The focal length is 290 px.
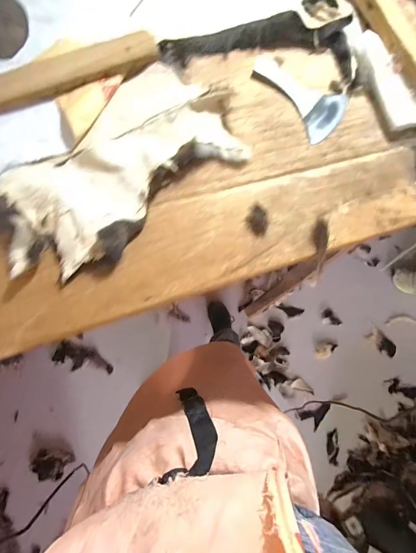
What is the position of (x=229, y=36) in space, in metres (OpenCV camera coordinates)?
(0.030, -0.336, 0.385)

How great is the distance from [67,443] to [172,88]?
115.5 centimetres

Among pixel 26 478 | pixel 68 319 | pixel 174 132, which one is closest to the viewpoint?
pixel 68 319

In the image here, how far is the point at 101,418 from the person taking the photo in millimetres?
1115

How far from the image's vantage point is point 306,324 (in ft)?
4.029

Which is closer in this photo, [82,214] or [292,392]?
[82,214]

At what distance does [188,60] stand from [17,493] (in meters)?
1.380

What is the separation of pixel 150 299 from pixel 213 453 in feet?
0.664

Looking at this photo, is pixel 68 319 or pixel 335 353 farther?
pixel 335 353

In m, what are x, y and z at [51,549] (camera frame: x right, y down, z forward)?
(-0.120, 0.208, 0.240)

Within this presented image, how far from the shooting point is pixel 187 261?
13.52 inches

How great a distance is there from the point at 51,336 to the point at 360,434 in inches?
48.84

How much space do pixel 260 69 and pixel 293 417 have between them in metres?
1.165

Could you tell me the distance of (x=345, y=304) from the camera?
1249mm

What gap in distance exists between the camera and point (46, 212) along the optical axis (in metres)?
0.317

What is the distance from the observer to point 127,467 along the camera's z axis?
375 mm

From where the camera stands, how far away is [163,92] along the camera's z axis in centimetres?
35.6

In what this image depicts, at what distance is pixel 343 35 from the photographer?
40.8 cm

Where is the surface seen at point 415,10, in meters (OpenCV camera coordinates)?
(0.291, -0.376, 0.396)

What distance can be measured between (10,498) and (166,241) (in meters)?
1.219

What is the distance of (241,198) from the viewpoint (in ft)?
1.193

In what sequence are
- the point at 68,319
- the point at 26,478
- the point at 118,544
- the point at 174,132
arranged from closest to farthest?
the point at 118,544, the point at 68,319, the point at 174,132, the point at 26,478

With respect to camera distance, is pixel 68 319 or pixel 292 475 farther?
pixel 292 475
